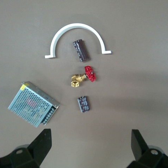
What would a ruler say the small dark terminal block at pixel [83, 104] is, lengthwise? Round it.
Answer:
Approx. 5cm.
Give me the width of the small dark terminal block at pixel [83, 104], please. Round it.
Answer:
Approx. 3cm.
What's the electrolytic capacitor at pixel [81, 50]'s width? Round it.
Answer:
Approx. 3cm.
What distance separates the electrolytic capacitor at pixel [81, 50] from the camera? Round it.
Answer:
Approx. 39cm.
